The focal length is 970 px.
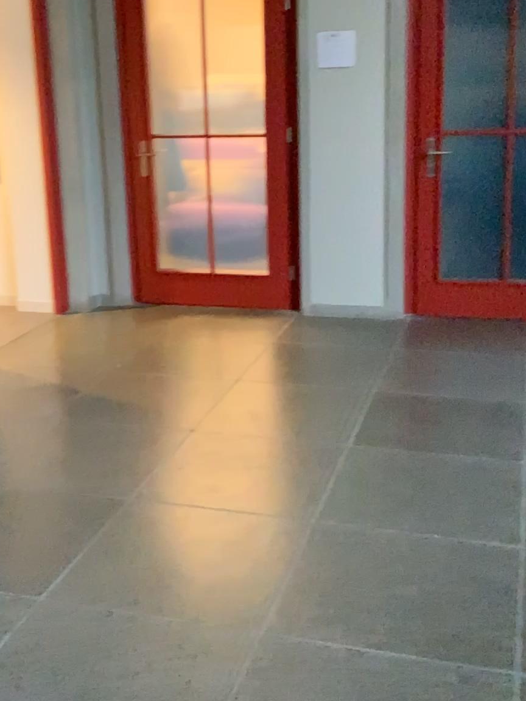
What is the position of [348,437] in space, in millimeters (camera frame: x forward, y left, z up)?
(4085, -353, -358)

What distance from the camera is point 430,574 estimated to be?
305cm

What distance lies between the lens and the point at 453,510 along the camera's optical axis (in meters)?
3.45

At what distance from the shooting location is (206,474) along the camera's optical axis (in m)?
3.76

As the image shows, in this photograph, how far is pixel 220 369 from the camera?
4940 millimetres

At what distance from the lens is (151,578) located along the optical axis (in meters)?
3.05

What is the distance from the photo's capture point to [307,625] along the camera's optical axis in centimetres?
280

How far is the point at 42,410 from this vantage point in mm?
4421

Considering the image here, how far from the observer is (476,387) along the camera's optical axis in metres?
4.63

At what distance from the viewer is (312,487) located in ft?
11.9
